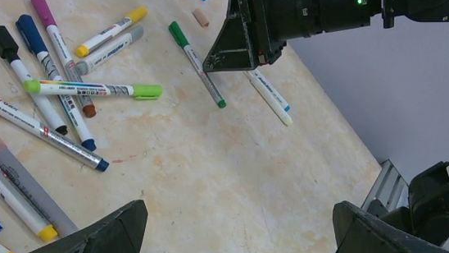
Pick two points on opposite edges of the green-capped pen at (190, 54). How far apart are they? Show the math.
Real size ≈ 13.8 cm
Edges: (171, 23), (223, 107)
Apparent size = √((223 - 171)² + (107 - 23)²) = 99 px
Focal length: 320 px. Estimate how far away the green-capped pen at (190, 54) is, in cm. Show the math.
Depth = focal length × real size / apparent size = 320 × 13.8 / 99 = 44.6 cm
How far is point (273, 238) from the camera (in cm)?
36.1
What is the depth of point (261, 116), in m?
0.483
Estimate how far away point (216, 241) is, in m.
0.307
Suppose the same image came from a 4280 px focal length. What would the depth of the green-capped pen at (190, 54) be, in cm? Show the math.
Depth = focal length × real size / apparent size = 4280 × 13.8 / 99 = 596.6 cm
